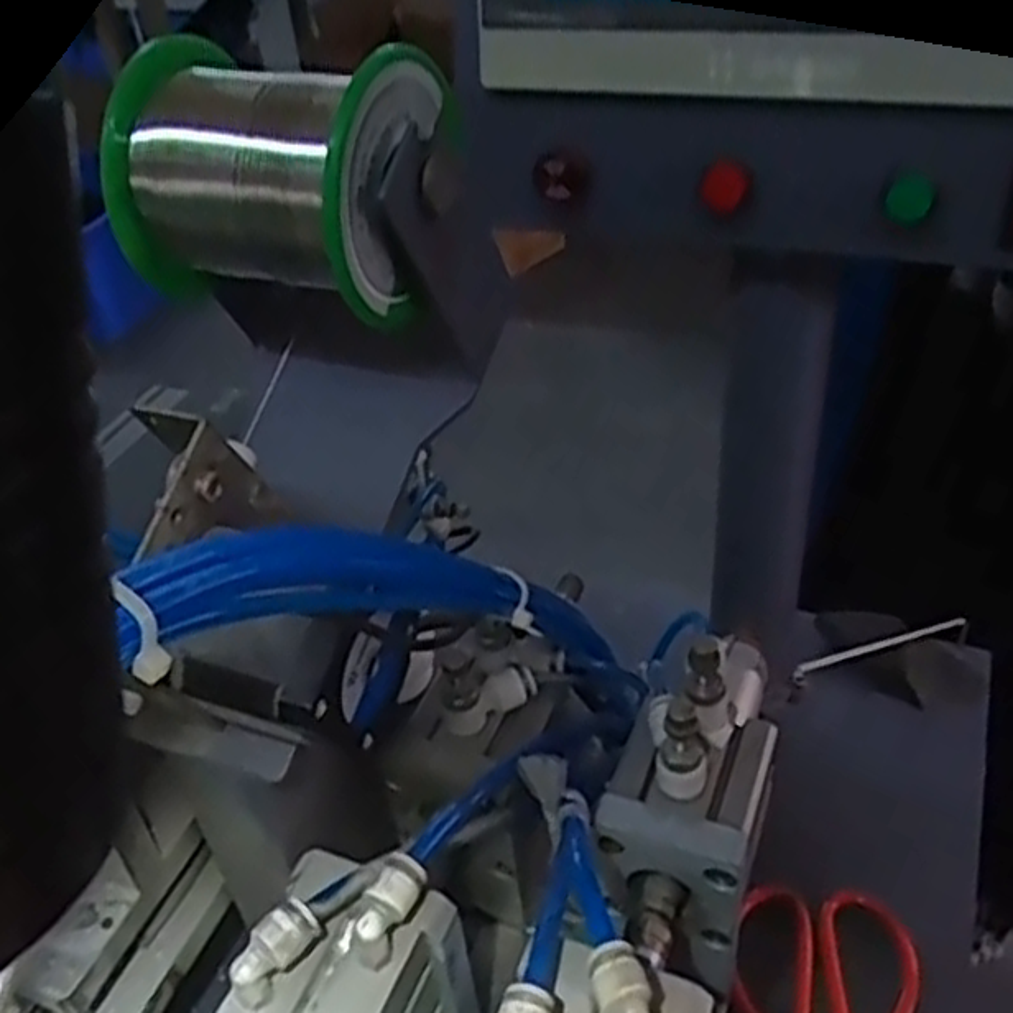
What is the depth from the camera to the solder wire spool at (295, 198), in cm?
28.8
